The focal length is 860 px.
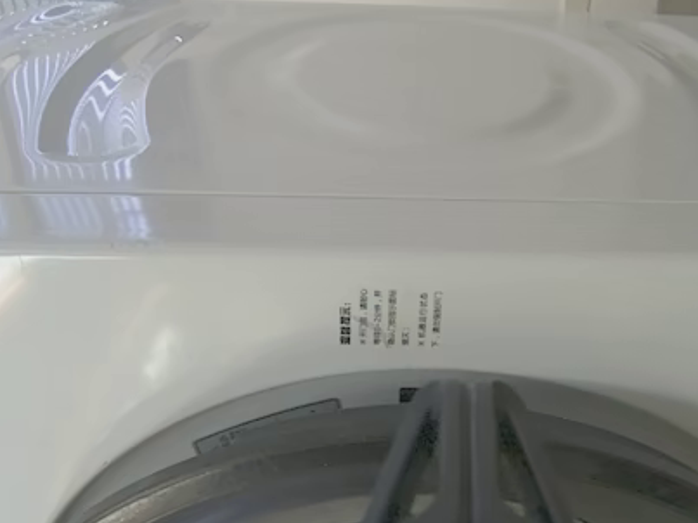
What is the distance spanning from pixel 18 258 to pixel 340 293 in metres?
0.130

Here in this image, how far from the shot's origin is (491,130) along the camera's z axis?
44.2cm

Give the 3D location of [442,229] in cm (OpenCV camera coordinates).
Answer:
(4.1, -1.4, 35.5)

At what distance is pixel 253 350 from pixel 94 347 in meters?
0.068

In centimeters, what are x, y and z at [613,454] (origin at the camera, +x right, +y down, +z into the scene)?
(10.9, 7.9, 33.4)

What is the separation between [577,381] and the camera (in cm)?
36.6

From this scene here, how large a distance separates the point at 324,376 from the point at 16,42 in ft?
1.138

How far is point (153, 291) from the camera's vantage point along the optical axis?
1.175 ft

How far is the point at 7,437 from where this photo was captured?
401mm

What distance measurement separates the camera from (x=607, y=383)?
1.198 feet

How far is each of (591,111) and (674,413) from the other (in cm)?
18.0

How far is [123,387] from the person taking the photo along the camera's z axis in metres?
0.384

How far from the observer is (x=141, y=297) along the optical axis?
360 mm

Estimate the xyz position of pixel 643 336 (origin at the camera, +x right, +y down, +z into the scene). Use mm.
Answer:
(127, 32, 350)

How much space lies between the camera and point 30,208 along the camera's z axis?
379 mm

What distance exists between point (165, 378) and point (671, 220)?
23.3cm

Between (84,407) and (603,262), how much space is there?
0.237 m

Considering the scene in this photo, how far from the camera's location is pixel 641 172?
395 mm
